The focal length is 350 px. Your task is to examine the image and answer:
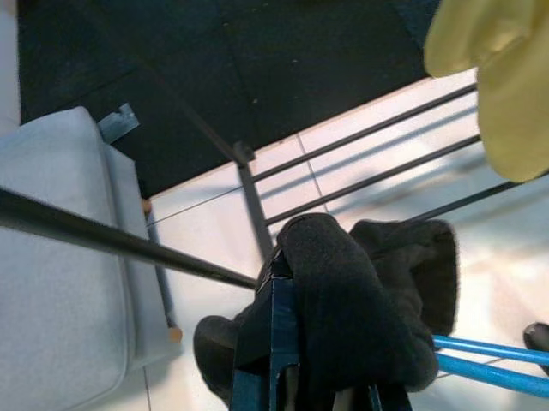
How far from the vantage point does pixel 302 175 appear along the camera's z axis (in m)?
0.815

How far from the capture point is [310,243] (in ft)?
0.313

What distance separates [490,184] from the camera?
0.662m

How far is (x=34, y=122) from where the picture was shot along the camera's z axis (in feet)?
2.233

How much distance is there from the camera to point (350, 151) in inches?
31.20

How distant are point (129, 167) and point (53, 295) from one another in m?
0.370

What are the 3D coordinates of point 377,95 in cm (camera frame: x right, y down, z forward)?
(24.0, -25.3, 80.5)

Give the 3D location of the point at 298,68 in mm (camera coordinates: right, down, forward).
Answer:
(59, -352, 895)

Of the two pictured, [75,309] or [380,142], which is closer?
[75,309]

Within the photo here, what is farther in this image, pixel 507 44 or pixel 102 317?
pixel 102 317

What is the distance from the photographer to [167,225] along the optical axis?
90.2 centimetres

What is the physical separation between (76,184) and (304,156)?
0.462 meters

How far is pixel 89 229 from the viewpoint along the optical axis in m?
0.213

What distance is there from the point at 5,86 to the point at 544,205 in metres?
1.479

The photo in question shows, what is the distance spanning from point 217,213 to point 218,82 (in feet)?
1.225

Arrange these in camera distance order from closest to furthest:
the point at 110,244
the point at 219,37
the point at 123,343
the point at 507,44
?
the point at 110,244 → the point at 507,44 → the point at 123,343 → the point at 219,37

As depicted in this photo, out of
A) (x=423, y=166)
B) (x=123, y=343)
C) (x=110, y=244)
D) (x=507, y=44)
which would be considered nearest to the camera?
(x=110, y=244)

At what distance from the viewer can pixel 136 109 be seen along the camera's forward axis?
1008 millimetres

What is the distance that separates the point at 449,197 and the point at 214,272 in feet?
1.695

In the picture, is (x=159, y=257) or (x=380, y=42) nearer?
(x=159, y=257)

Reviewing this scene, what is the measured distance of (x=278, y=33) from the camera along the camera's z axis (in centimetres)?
94.5

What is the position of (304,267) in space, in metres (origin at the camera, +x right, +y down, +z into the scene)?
(0.007, 0.016, 0.088)

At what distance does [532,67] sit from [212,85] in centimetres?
78.2
